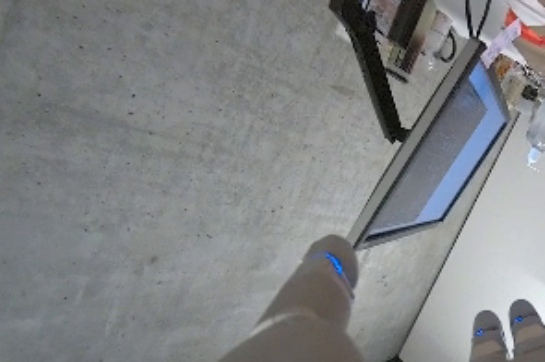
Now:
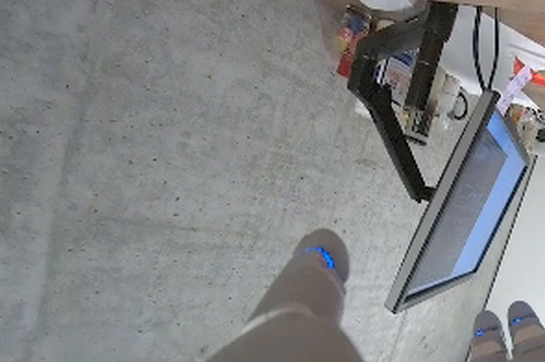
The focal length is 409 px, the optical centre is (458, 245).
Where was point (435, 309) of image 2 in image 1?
[398, 250]
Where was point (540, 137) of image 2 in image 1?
[525, 94]
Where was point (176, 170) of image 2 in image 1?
[133, 65]
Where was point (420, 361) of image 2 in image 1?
[378, 298]
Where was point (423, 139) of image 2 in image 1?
[405, 76]
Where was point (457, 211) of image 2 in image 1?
[429, 158]
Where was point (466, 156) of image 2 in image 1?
[444, 103]
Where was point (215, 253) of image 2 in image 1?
[172, 161]
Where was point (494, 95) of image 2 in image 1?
[480, 44]
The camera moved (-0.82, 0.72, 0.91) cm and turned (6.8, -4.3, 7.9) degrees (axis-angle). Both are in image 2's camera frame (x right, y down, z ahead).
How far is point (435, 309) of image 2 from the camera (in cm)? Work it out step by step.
Same point in image 1: (398, 250)
Lens distortion: small, but non-square pixels can throw off triangulation
Estimated depth: about 200.9 cm
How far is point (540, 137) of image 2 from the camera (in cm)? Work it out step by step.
Same point in image 1: (525, 94)
Lens distortion: small, but non-square pixels can throw off triangulation
Estimated depth: about 210.5 cm
